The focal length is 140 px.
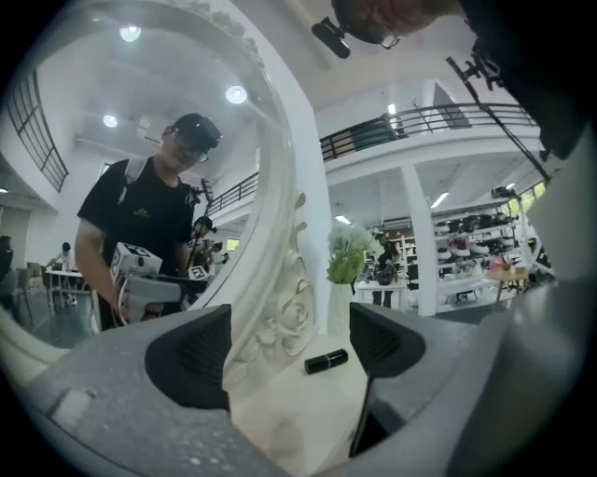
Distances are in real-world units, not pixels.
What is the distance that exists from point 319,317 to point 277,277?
0.674 ft

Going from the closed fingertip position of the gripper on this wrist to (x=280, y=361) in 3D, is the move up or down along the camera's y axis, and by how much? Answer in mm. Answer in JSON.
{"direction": "down", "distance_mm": 139}

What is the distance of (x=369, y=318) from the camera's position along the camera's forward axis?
0.06 metres

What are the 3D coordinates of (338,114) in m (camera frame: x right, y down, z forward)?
(1.154, -3.326, 2.968)

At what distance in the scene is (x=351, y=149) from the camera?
8.192ft

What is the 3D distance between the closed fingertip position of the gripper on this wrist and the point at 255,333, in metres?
0.10

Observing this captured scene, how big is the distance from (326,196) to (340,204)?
3.54m

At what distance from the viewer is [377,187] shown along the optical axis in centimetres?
280.3

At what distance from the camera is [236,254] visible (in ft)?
0.61

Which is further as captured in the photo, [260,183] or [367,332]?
[260,183]

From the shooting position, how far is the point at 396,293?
235.6cm

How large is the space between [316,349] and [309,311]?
0.276ft

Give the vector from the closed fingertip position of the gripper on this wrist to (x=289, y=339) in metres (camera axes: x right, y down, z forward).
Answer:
(-0.016, 0.106, 0.084)

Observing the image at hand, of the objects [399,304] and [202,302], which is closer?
[202,302]

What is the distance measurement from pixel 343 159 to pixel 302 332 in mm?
2851

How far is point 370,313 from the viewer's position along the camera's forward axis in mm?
62

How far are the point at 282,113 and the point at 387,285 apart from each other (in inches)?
114.71

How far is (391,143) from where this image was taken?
1912mm

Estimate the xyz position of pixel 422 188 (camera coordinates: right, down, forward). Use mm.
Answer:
(1997, -784, 1713)

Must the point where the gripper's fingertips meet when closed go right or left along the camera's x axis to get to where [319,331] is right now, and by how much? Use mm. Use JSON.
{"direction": "right", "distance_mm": 51}

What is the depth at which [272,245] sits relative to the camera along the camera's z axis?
196mm

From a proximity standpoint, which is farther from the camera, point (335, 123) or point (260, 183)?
point (335, 123)

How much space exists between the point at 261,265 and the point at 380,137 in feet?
11.18

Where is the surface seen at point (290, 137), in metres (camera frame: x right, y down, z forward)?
(-0.010, -0.226, 0.276)

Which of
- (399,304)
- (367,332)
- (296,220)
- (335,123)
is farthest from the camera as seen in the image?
(335,123)

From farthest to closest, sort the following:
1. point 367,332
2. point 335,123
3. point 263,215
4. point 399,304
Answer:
1. point 335,123
2. point 399,304
3. point 263,215
4. point 367,332

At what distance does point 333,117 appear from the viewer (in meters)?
3.04
